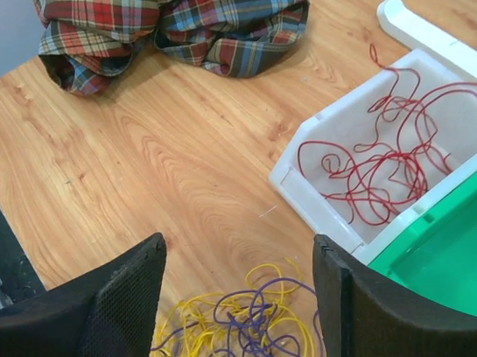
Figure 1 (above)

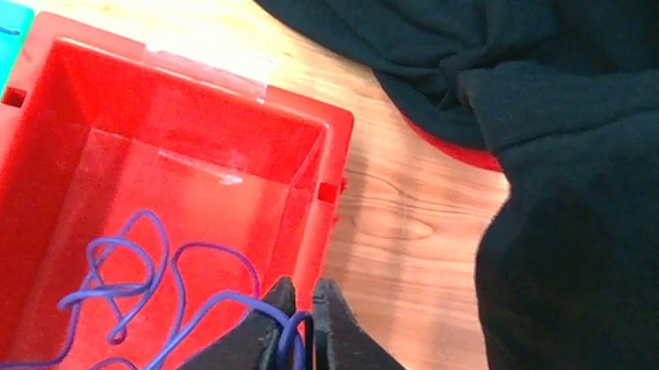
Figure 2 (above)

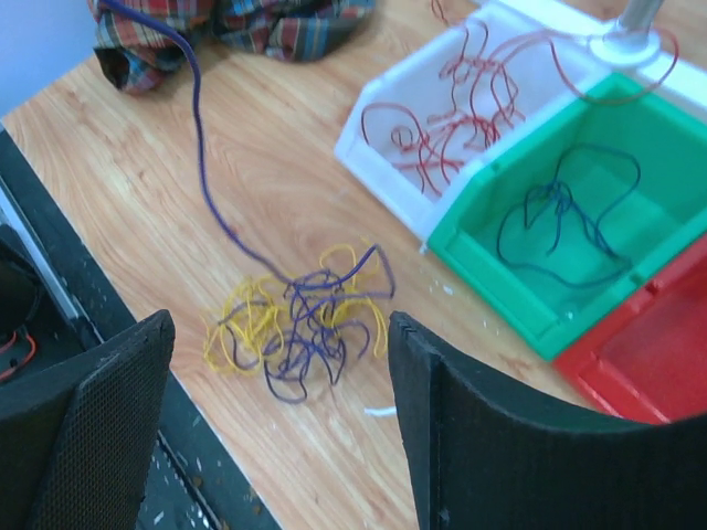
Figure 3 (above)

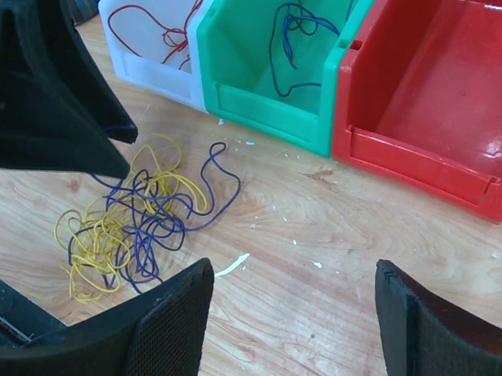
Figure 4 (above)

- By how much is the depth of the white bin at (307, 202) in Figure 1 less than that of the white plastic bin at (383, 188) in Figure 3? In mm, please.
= 59
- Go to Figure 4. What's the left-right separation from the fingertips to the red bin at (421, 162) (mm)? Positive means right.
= 74
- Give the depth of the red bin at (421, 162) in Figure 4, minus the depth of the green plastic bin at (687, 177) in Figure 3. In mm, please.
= -93
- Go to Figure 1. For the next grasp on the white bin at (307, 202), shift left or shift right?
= right
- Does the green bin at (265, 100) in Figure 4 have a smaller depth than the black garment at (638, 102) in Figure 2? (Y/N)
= N
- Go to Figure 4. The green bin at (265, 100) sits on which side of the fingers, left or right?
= left
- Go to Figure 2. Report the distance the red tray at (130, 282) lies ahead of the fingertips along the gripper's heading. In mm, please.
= 63
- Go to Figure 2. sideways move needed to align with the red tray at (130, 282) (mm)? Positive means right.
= -84
